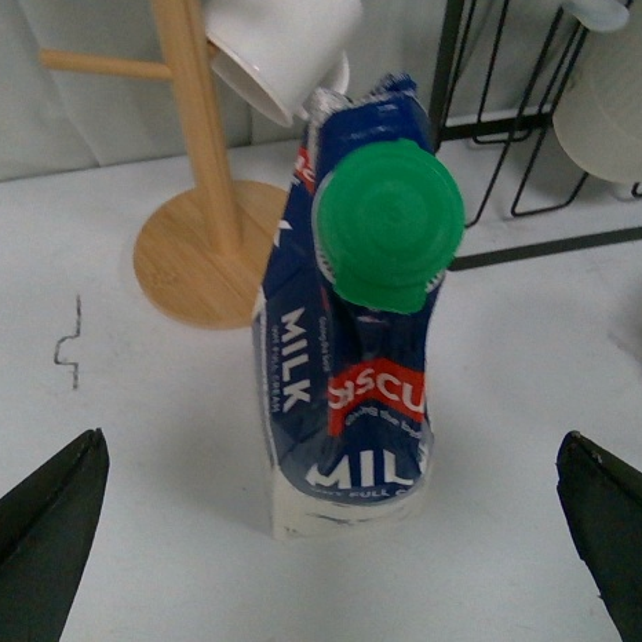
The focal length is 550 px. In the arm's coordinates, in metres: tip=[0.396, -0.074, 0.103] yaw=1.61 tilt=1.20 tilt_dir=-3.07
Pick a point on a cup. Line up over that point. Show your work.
Cup: pixel (281, 35)
Where the gripper would land: (313, 625)
Gap right in the image ~ -0.009 m
Gap up in the image ~ 0.214 m
Image right, in the arm's axes = (cos(yaw), sin(yaw)) = (cos(1.61), sin(1.61)) = (-0.039, 0.999)
Image up, in the arm's axes = (-sin(yaw), cos(yaw)) = (-0.999, -0.039)
Move = gap right * image right + gap up * image up = -0.009 * (-0.039, 0.999) + 0.214 * (-0.999, -0.039) = (-0.213, -0.017) m
Target = tip + move = (0.396, -0.074) + (-0.213, -0.017) = (0.183, -0.091) m
Distance to move = sqrt((-0.213)**2 + (-0.017)**2) = 0.214 m
Lined up to begin with (within 0.02 m)? 0.214 >= 0.02, so no
